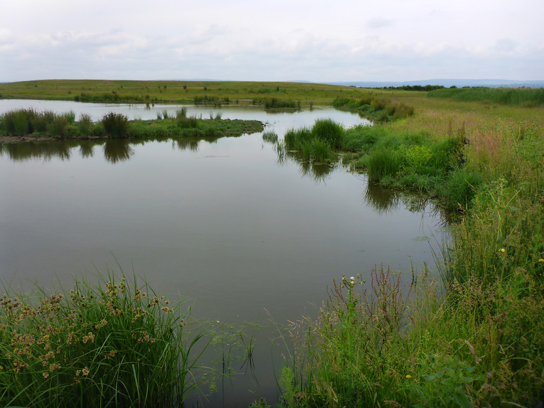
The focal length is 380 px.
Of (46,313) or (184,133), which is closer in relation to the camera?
(46,313)

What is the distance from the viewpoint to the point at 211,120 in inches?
716

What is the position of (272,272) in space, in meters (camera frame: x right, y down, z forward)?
(0.00, 0.74, 4.02)

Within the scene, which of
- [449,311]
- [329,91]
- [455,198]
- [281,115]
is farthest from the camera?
[329,91]

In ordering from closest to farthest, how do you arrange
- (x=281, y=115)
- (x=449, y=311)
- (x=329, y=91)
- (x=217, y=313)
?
(x=449, y=311)
(x=217, y=313)
(x=281, y=115)
(x=329, y=91)

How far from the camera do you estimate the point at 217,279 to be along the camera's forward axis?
3.87m

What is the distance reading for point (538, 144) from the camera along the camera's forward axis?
14.4 feet

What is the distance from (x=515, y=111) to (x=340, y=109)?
54.4ft

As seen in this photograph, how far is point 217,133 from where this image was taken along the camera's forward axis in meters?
15.7

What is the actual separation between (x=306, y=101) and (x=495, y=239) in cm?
3869

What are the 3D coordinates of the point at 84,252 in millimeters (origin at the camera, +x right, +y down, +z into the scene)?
(-2238, 574, 4488)

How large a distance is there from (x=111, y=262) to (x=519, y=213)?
405 centimetres

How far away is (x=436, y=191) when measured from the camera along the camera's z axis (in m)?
6.81

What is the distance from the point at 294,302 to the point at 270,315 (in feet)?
0.93

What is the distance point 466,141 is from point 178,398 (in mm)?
7547

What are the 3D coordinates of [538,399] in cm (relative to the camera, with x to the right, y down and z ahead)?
(110, 81, 156)

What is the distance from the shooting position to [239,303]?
3.46 meters

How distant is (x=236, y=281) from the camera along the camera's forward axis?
385 centimetres

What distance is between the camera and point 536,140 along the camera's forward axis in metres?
4.55

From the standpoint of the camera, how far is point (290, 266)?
4168mm

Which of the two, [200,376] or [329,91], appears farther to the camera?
[329,91]

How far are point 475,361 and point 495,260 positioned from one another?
1481 millimetres

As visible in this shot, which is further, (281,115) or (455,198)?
(281,115)
